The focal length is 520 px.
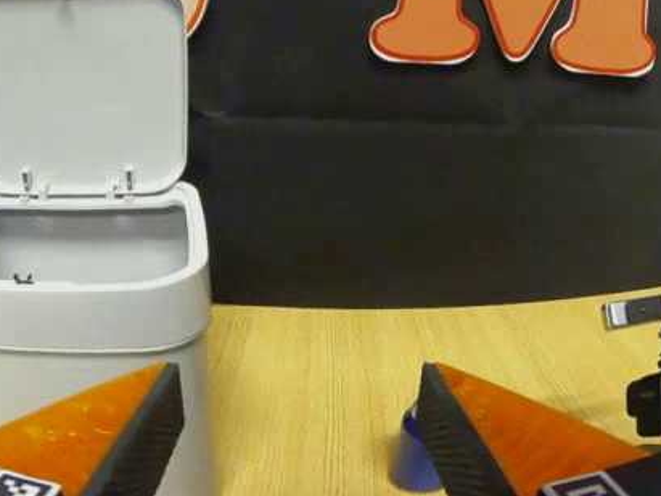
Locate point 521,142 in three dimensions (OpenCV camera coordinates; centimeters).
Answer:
(23.6, -13.6, 58.7)

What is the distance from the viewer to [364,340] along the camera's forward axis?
70.9cm

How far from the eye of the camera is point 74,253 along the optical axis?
48.1cm

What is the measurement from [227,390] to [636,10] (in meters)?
0.72

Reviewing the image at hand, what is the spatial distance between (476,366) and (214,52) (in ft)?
1.81

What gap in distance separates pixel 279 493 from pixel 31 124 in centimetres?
46.5

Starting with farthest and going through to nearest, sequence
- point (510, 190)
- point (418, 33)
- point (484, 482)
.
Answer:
point (510, 190)
point (418, 33)
point (484, 482)

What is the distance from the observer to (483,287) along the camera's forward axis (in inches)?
28.87

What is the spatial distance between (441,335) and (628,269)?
0.32m

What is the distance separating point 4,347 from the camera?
265mm

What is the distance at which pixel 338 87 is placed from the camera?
544mm

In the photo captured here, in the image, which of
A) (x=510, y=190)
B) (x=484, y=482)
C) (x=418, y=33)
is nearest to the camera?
(x=484, y=482)

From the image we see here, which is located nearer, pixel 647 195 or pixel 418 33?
pixel 418 33

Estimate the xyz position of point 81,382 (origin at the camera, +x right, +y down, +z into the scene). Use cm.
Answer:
(-15.5, 10.7, 29.6)

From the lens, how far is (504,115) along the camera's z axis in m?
0.56

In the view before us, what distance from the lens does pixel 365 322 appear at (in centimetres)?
74.2

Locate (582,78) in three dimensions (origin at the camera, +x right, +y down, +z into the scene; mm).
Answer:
(311, -214, 537)

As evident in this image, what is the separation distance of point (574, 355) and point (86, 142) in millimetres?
668

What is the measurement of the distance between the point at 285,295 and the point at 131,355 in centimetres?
43.7

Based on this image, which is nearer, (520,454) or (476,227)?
(520,454)

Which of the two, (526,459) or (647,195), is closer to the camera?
(526,459)

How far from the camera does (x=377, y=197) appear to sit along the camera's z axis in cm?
63.1

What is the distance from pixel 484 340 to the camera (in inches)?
27.70
